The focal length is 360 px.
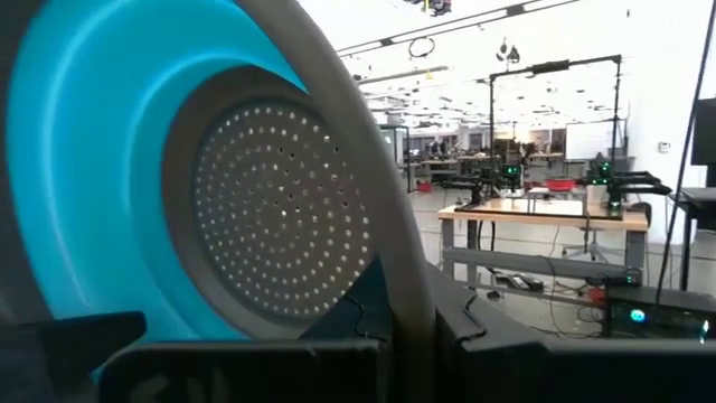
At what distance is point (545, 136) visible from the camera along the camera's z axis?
4158 mm

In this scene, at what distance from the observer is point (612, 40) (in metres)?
4.107

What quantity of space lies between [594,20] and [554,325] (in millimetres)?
3598

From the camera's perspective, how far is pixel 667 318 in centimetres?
184.3

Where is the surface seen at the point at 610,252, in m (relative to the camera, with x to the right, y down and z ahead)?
(1.767, 0.340, 2.532)

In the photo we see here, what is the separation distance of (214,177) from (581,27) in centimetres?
524.1

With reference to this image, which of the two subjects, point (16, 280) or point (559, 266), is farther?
point (559, 266)

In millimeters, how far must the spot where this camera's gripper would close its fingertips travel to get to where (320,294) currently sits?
56

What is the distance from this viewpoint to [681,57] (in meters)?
3.837

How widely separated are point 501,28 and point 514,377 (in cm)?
526.7

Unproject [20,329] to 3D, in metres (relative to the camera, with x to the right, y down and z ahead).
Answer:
(-0.135, 0.050, 0.143)

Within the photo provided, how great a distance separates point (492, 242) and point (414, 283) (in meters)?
3.406

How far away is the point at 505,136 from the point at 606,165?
1890mm

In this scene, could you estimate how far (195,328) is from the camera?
17.7 centimetres

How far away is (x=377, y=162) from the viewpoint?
0.071 m

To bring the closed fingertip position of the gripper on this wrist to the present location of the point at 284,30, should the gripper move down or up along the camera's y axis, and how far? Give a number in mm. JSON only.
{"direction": "up", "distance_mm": 52}

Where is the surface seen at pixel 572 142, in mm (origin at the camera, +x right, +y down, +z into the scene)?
(2329, -672, 3940)

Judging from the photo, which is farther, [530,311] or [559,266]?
[530,311]

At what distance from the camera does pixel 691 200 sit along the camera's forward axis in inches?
80.37

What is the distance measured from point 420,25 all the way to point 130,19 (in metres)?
4.829

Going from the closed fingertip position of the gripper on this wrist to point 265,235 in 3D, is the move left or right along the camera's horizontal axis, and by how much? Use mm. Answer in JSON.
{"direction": "left", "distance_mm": 52}

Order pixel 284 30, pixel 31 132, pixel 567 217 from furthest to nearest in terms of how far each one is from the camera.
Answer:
pixel 567 217 > pixel 31 132 > pixel 284 30

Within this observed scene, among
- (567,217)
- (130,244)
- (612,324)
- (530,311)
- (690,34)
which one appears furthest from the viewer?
(690,34)

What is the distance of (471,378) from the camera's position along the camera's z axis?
5.2 centimetres

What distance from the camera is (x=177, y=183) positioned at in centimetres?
17.6

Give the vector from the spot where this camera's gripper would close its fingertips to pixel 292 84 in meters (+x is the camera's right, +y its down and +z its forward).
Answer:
(-0.037, -0.066, 0.033)

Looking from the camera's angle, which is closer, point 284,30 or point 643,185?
point 284,30
